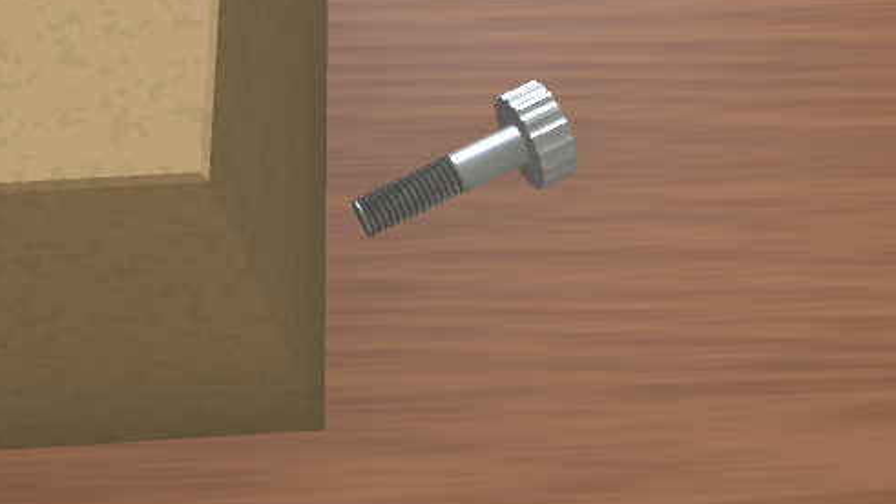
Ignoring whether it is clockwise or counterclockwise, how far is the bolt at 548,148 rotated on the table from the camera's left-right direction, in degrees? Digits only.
28
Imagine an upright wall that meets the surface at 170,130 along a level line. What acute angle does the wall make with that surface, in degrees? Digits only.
90
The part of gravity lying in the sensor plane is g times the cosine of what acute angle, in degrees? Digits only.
62
